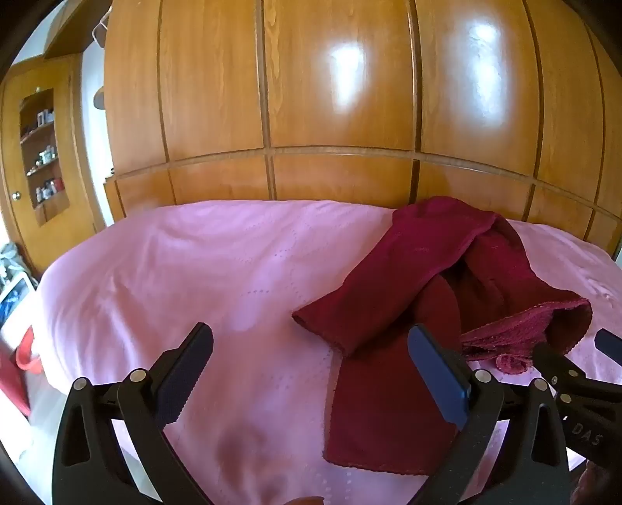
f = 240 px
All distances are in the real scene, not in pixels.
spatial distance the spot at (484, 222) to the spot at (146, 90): 94.4 cm.
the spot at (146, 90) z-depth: 47.4 cm.
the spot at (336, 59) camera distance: 38.8 cm.
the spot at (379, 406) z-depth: 15.9 cm.
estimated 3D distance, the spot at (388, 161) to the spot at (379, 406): 50.5 cm.
